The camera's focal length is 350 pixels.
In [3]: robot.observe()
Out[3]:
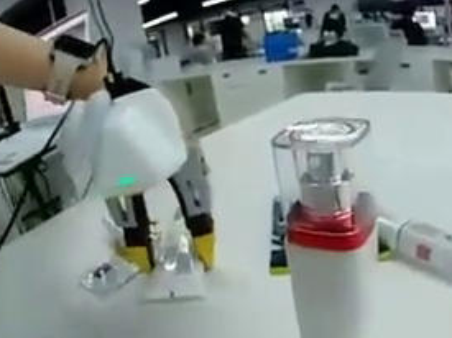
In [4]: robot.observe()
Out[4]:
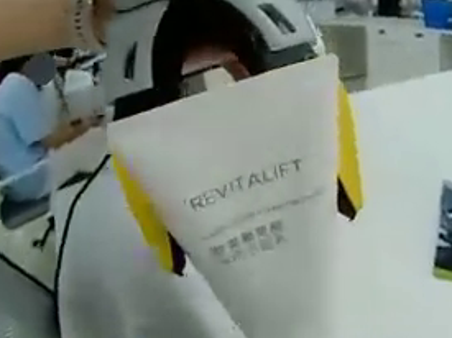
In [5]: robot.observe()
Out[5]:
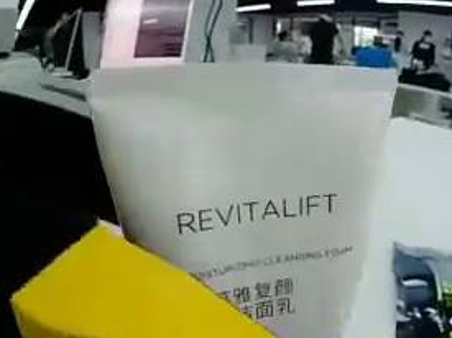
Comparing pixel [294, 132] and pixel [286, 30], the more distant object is pixel [286, 30].
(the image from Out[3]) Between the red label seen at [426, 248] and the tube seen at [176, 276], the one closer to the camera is the red label.
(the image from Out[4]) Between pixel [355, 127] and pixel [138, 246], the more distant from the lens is pixel [355, 127].
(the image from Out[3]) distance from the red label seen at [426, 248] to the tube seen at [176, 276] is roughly 239 mm
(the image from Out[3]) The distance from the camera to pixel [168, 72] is 3747 mm.
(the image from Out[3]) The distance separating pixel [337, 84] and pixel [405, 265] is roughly 2532 mm.
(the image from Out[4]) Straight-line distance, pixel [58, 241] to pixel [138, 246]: 122 mm.
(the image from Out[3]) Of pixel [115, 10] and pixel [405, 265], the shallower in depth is pixel [405, 265].
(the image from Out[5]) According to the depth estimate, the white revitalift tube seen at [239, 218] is 61 mm from the camera.
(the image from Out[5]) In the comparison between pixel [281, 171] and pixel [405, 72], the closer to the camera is pixel [281, 171].
